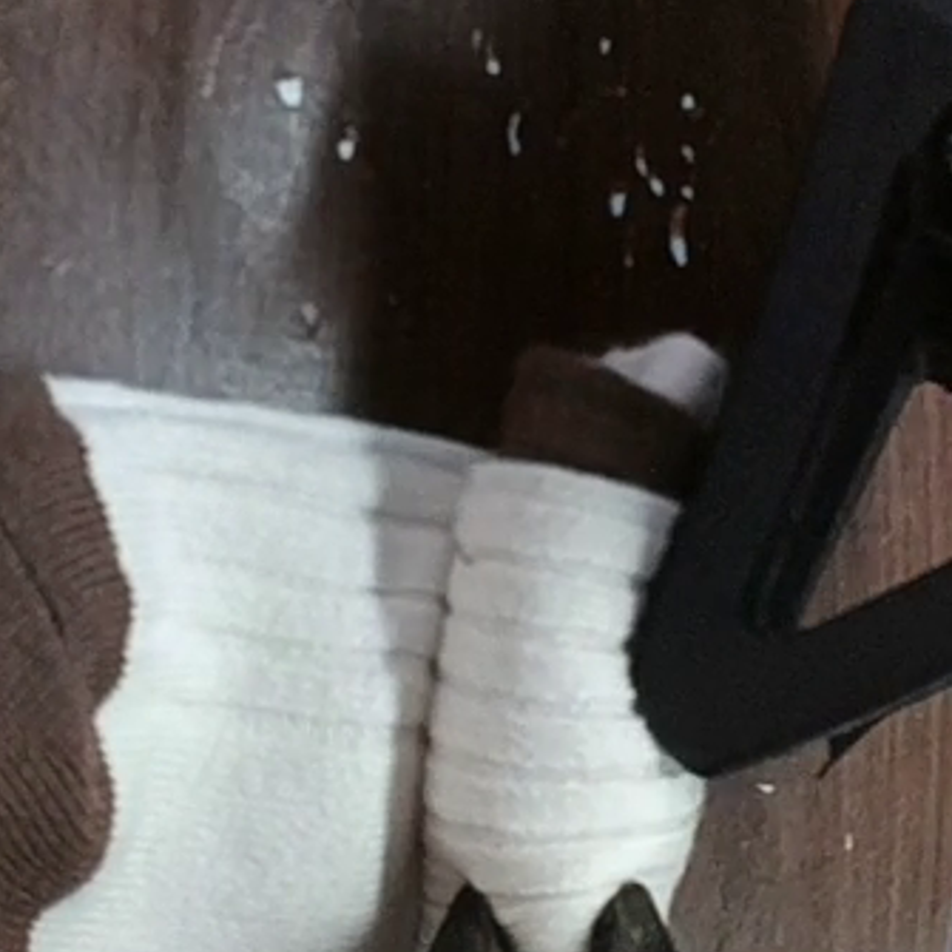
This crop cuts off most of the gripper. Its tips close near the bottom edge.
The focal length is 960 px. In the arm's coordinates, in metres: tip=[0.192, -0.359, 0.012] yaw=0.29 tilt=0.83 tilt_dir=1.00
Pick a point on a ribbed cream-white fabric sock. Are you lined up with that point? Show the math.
Ribbed cream-white fabric sock: pixel (555, 799)
Spot straight below the gripper: (477, 890)
Offset right in the image ≈ -0.006 m, ignoring height (the point only appears right of the landing spot because of the viewpoint)
Offset up in the image ≈ 0.018 m
Image right, in the arm's axes = (cos(yaw), sin(yaw)) = (cos(0.29), sin(0.29)) = (0.958, 0.286)
Image up, in the arm's axes = (-sin(yaw), cos(yaw)) = (-0.286, 0.958)
Move = offset right × image right + offset up × image up = -0.006 × (0.958, 0.286) + 0.018 × (-0.286, 0.958) = (-0.011, 0.016) m
Target = tip + move = (0.192, -0.359) + (-0.011, 0.016) = (0.181, -0.343) m
Distance to move = √((-0.011)² + 0.016²) = 0.019 m
Lined up (within 0.02 m)? 0.019 < 0.02, so yes
